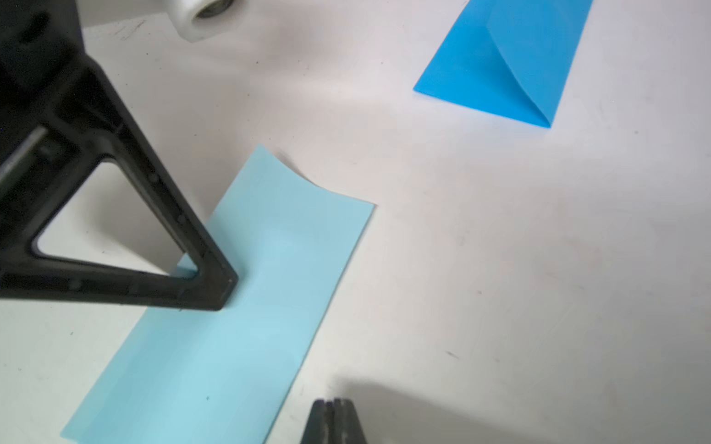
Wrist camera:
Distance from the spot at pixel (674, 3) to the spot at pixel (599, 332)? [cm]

18.2 centimetres

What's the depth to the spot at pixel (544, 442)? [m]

0.092 metres

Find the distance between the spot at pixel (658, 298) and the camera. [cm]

11.0 centimetres

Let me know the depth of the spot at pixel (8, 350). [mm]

119 millimetres

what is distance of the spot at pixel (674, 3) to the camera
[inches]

7.3 inches

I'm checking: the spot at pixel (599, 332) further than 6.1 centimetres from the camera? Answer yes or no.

yes

